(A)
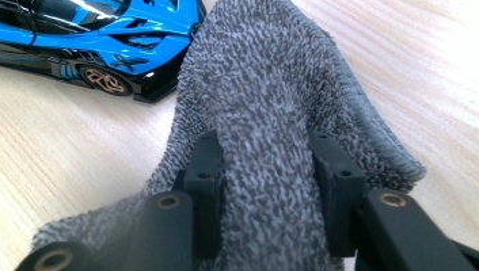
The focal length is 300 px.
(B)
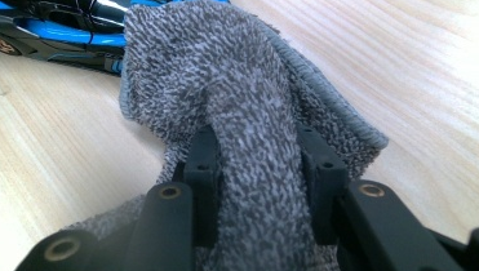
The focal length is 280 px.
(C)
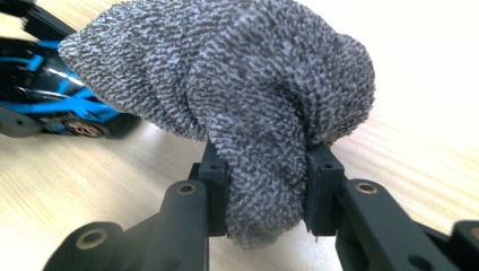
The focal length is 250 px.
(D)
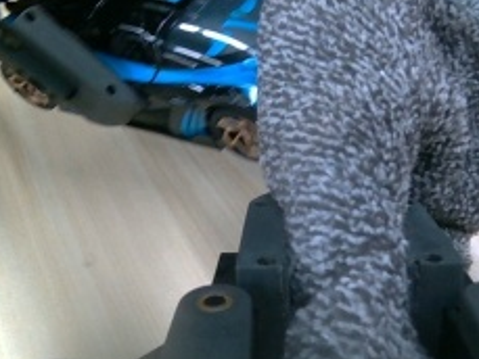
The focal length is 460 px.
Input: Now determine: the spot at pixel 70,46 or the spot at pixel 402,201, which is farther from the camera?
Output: spot at pixel 70,46
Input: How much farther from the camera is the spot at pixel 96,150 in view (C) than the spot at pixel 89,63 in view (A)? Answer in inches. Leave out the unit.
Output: 1.6
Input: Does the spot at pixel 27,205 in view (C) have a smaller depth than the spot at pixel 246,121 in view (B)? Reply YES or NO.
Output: NO
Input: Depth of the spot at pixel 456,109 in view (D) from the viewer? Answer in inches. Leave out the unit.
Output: 3.7
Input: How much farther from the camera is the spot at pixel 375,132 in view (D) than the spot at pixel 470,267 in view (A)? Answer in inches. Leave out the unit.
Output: 1.5
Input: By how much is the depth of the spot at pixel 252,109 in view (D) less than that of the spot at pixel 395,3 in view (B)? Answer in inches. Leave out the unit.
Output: 1.7
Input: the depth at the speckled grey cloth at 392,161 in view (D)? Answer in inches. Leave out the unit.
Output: 3.4
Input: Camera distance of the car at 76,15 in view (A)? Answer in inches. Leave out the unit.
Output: 4.6
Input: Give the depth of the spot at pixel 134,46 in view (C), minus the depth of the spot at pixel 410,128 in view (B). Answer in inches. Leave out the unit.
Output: -2.2
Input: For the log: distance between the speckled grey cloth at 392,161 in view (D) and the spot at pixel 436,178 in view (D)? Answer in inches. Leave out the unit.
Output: 0.9
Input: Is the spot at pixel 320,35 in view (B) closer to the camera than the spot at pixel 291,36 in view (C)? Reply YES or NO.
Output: NO
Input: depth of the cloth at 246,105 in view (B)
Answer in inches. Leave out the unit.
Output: 3.2
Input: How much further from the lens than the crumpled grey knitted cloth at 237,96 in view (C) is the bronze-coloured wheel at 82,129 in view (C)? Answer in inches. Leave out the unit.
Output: 3.1
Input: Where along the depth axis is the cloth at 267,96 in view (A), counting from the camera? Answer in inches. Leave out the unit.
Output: 3.4
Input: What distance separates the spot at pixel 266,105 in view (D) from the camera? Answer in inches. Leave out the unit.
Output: 3.7
